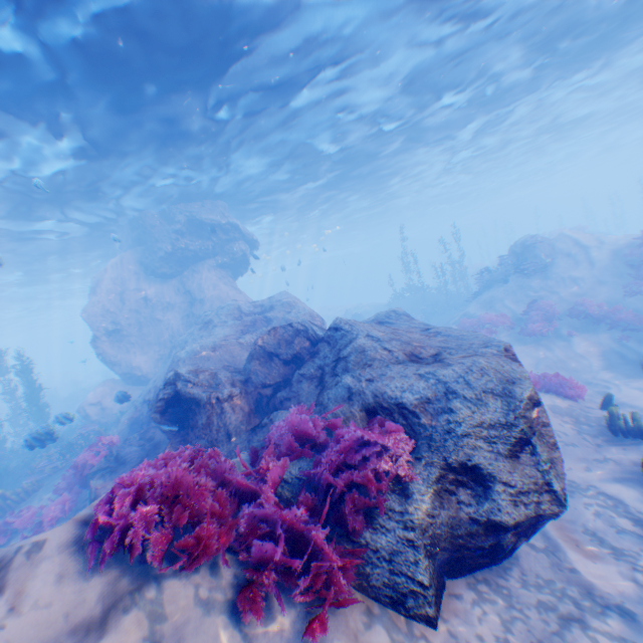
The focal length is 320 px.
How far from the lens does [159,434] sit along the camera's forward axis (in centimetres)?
982

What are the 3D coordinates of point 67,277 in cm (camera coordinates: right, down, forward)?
(-2451, -422, 3106)

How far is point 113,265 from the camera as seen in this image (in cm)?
2036

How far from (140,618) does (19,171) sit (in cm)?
1715

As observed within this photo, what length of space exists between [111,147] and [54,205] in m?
6.28

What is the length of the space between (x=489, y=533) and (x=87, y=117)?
51.3ft

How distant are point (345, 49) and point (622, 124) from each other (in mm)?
35979

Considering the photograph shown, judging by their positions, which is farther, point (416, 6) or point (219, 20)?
point (416, 6)

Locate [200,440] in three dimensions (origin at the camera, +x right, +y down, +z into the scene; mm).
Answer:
(-2517, 2475, 6684)

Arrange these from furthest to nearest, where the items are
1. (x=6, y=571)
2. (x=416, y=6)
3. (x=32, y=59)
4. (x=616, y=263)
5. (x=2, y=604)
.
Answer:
1. (x=616, y=263)
2. (x=416, y=6)
3. (x=32, y=59)
4. (x=6, y=571)
5. (x=2, y=604)

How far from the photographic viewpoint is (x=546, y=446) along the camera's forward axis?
4.39 meters

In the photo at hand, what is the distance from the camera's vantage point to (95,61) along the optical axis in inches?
357

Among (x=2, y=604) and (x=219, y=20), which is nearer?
(x=2, y=604)

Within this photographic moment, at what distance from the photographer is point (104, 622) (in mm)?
2441

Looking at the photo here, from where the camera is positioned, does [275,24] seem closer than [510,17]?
Yes

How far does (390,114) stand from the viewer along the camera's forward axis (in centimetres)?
1666

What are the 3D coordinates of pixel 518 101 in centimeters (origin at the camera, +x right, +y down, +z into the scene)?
(1201, -1336, 1956)

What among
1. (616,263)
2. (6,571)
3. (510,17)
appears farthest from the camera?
(616,263)

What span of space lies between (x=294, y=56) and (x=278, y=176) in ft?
32.7

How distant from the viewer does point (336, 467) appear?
3994 mm

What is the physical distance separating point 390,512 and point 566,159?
172 ft

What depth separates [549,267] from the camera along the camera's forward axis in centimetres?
1825

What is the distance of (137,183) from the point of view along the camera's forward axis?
54.3 ft
